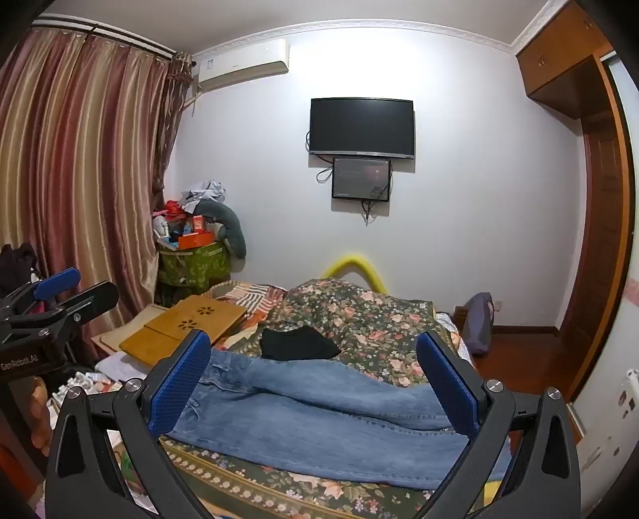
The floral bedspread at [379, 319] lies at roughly 0.90 m from the camera.
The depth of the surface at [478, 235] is 1.49 m.
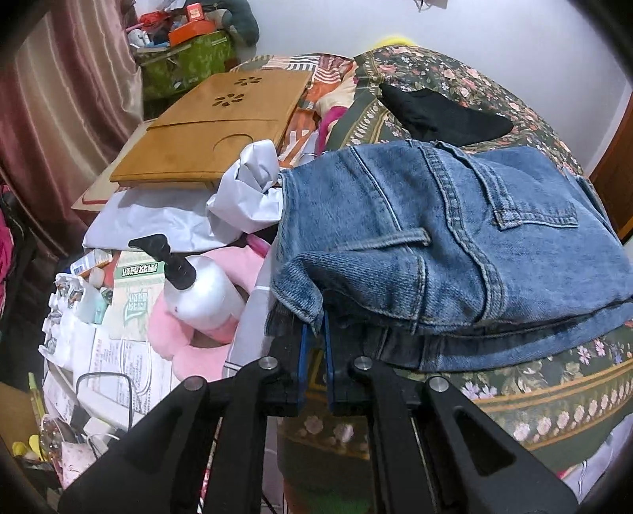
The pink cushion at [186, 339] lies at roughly 0.26 m from the camera.
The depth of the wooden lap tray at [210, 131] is 0.37 m.
